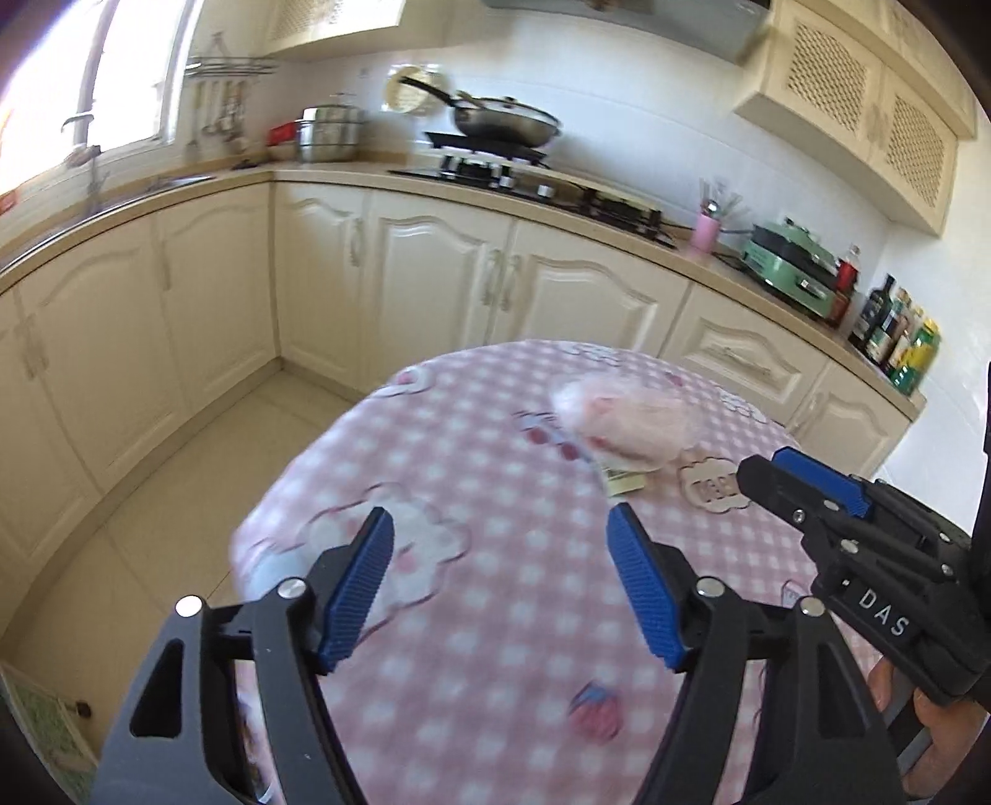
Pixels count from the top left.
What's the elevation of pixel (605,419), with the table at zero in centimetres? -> 4.1 cm.
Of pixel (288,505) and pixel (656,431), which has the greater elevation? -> Pixel (656,431).
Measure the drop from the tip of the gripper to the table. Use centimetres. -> 7.4 cm.
